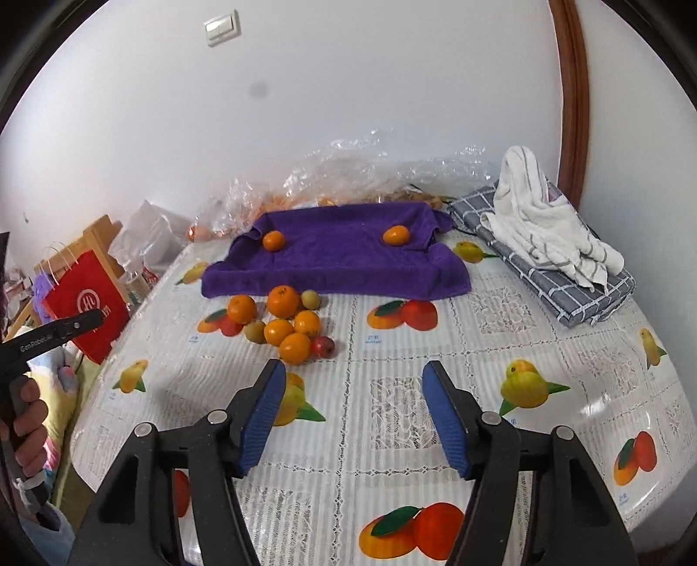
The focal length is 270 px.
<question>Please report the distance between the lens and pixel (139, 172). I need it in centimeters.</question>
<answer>Roughly 55.8 centimeters</answer>
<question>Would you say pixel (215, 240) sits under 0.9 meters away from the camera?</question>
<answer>Yep</answer>
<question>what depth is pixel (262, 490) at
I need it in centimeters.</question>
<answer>Roughly 17.8 centimeters</answer>
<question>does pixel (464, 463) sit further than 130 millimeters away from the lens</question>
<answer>Nope</answer>
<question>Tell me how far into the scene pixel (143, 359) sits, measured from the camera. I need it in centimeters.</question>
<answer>Roughly 30.2 centimeters</answer>
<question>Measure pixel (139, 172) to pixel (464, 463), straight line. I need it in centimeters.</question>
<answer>Roughly 95.2 centimeters</answer>
